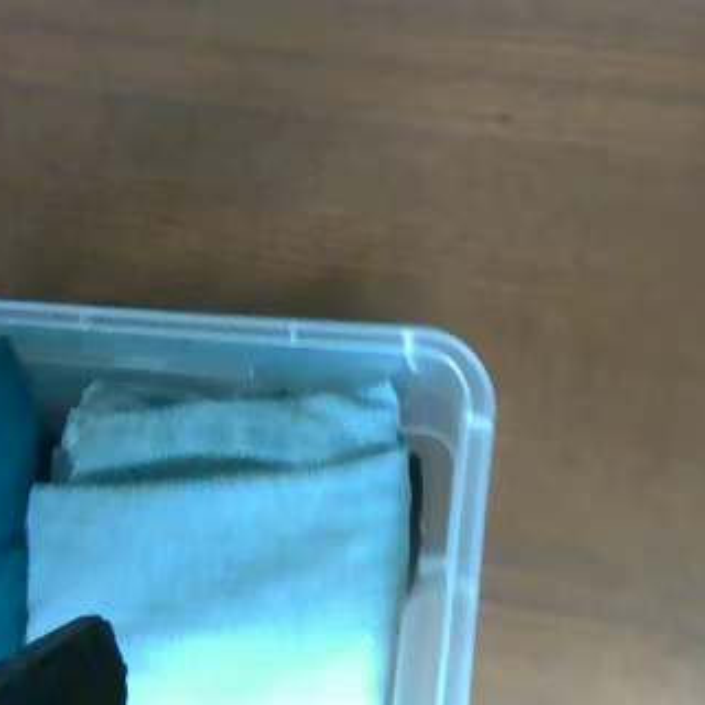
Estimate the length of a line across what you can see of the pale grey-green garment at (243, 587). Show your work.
Real size ≈ 13.9 cm
Edge pixels: (30, 586), (404, 589)
Size in pixels = √((404 − 30)² + (589 − 586)²) = 374 px
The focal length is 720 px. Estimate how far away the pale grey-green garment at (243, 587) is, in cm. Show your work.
Depth = focal length × real size ÷ size in pixels = 720 × 13.9 ÷ 374 = 26.8 cm
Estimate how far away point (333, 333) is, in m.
0.258
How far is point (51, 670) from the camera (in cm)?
8.1
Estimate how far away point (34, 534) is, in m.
0.264
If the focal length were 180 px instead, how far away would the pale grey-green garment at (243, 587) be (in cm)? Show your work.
Depth = focal length × real size ÷ size in pixels = 180 × 13.9 ÷ 374 = 6.7 cm
